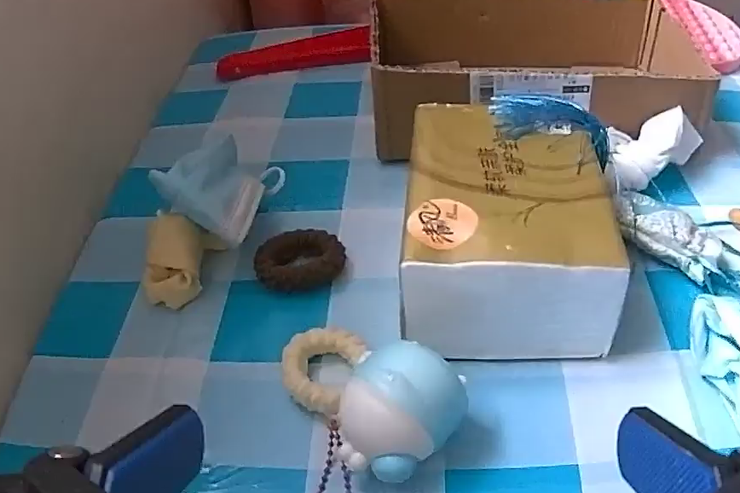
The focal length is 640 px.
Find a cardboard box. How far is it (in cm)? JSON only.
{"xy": [515, 263], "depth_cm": 24.9}
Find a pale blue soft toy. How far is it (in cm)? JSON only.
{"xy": [401, 403], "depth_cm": 22.4}
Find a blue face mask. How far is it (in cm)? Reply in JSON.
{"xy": [207, 187], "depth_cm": 31.2}
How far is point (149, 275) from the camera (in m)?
0.314
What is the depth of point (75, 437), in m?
0.258
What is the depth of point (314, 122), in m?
0.449
